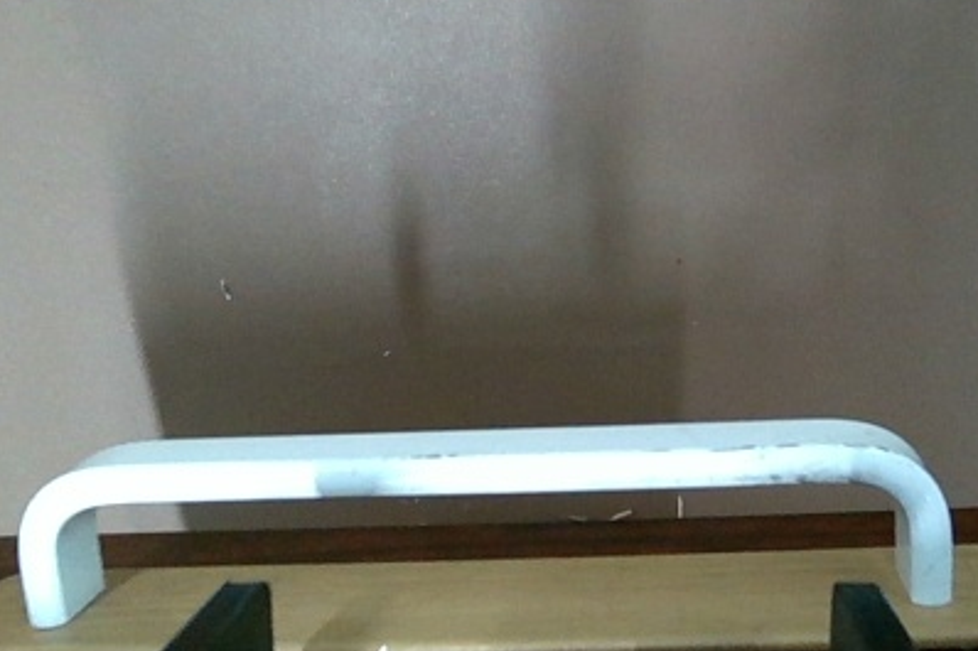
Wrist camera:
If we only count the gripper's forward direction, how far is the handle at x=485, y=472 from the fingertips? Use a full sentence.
The axial distance from the jaws to the handle at x=485, y=472 is 5 mm.
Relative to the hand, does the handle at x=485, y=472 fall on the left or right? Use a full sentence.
To line up with the handle at x=485, y=472, the gripper must shift left.
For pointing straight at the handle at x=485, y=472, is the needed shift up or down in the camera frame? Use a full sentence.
In the wrist camera image, pointing straight at the handle at x=485, y=472 requires the gripper to move up.
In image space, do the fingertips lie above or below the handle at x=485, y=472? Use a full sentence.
The fingertips appear below the handle at x=485, y=472 in the picture.
